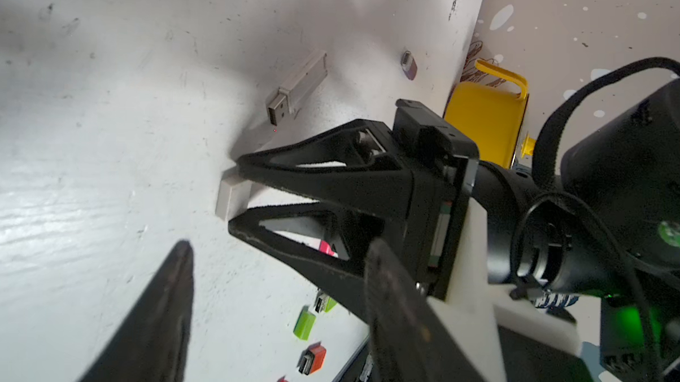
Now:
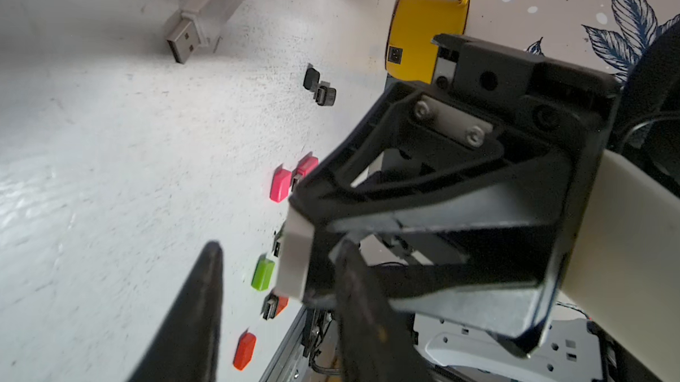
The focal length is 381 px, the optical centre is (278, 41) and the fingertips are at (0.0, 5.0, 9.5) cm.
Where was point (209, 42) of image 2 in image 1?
[294, 111]
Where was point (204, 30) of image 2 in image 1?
[292, 102]
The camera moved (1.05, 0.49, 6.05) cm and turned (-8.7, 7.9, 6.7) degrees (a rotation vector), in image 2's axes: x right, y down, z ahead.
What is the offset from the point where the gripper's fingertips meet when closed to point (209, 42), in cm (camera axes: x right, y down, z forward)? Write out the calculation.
Same point in image 1: (294, 111)
Lens distortion: small
With the camera's turn undone = (294, 111) rotated by (8.7, -7.9, -6.7) degrees = (246, 53)
Shift in x = 246 - 209 = 37 px
Pixels from centre = 246 - 278 = -32 px
Depth = (focal length * move right - pixels from centre * move ahead) / shift = (381 * 1.05 - (-32) * 6.05) / 37 = (400.05 - (-193.6)) / 37 = 593.65 / 37 = 16.0 cm
Right of the camera = (x - centre x) * depth / focal length = (209 - 278) * 16.0 / 381 = -2.9 cm
Down from the camera = (y - centre y) * depth / focal length = (42 - 41) * 16.0 / 381 = 0.0 cm
Offset = (right, down, depth) - fingertips = (-2.9, 0.0, 16.0) - (0.0, 5.0, 9.5) = (-2.9, -5.0, 6.5) cm
Between the fingers? no
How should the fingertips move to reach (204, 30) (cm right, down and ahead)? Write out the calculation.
Same point in image 1: (292, 102)
Lens distortion: small
With the camera's turn undone = (292, 102) rotated by (8.7, -7.9, -6.7) degrees = (243, 45)
Shift in x = 243 - 204 = 39 px
Pixels from centre = 243 - 278 = -35 px
Depth = (focal length * move right - pixels from centre * move ahead) / shift = (381 * 1.05 - (-35) * 6.05) / 39 = (400.05 - (-211.75)) / 39 = 611.8 / 39 = 15.7 cm
Right of the camera = (x - centre x) * depth / focal length = (204 - 278) * 15.7 / 381 = -3.0 cm
Down from the camera = (y - centre y) * depth / focal length = (30 - 41) * 15.7 / 381 = -0.5 cm
Offset = (right, down, depth) - fingertips = (-3.0, -0.5, 15.7) - (0.0, 5.0, 9.5) = (-3.0, -5.5, 6.2) cm
Between the fingers? no
